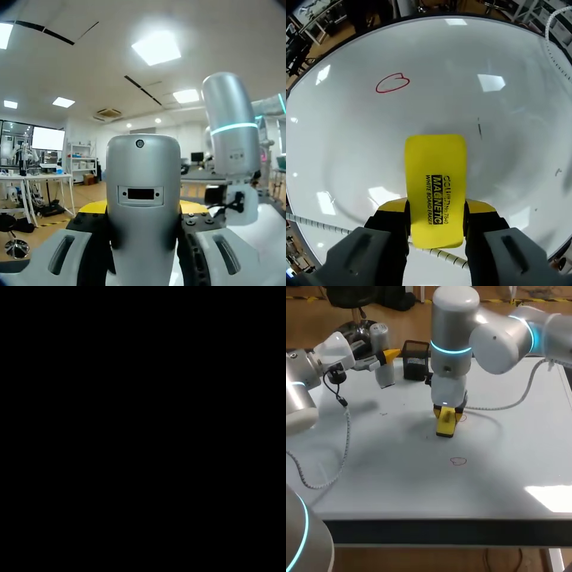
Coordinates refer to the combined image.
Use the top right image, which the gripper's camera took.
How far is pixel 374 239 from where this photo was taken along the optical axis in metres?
0.045

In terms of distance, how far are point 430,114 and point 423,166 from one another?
0.063m

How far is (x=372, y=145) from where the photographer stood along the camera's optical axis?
0.430ft

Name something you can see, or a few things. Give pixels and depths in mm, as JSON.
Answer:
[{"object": "eraser", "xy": [435, 190], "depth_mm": 87}]

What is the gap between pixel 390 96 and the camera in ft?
0.445

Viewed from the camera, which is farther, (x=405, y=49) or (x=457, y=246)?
(x=405, y=49)

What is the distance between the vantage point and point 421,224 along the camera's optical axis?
86mm

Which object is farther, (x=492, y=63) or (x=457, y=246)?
(x=492, y=63)

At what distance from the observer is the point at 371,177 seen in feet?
0.419

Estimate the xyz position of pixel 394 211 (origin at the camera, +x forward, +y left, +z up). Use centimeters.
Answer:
(7.6, 2.5, -4.7)

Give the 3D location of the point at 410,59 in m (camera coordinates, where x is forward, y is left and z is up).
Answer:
(0.140, 0.027, 0.112)

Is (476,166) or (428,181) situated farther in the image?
(476,166)

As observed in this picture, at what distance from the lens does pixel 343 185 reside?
0.129 m

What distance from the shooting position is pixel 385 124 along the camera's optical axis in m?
0.133

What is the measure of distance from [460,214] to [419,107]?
4.40 inches

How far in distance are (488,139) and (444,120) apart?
0.052 m

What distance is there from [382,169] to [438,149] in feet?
0.240

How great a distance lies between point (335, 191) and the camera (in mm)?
129
